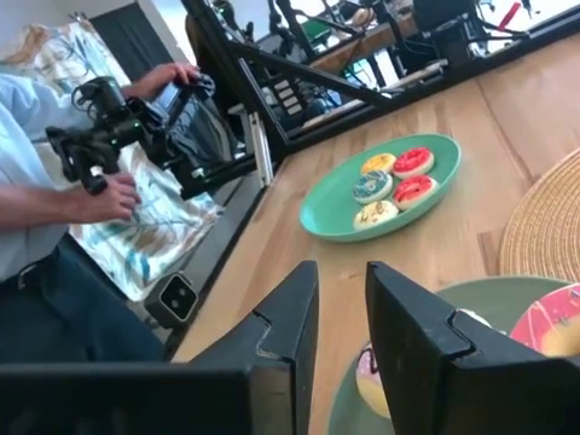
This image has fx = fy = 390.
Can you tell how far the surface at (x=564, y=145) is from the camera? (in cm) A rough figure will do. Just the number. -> 37
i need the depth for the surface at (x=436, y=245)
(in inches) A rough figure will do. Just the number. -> 14
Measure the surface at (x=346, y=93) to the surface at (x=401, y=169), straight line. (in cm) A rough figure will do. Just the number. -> 30
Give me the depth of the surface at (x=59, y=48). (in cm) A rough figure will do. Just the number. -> 258
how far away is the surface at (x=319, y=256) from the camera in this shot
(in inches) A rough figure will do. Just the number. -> 17
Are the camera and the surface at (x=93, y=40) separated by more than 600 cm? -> no
